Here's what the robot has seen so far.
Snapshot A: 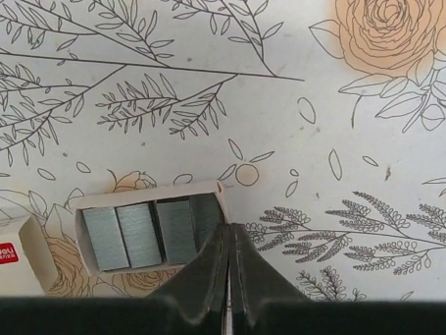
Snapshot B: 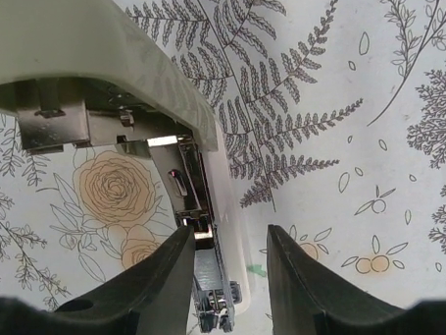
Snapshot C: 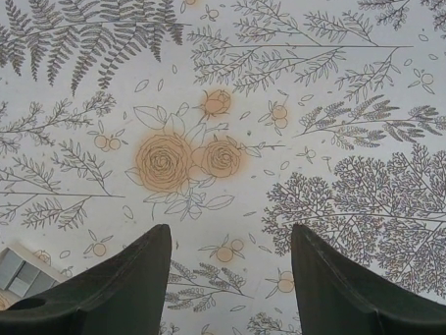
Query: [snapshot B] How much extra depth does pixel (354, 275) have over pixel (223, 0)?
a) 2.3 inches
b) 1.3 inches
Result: b) 1.3 inches
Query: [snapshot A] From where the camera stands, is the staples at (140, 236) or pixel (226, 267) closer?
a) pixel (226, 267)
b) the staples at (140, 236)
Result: a) pixel (226, 267)
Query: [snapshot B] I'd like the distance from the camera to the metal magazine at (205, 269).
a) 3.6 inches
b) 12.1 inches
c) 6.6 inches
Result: c) 6.6 inches
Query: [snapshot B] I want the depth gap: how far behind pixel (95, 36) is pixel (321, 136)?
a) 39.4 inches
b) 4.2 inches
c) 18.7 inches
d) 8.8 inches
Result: b) 4.2 inches
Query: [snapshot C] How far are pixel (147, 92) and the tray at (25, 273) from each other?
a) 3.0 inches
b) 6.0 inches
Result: b) 6.0 inches
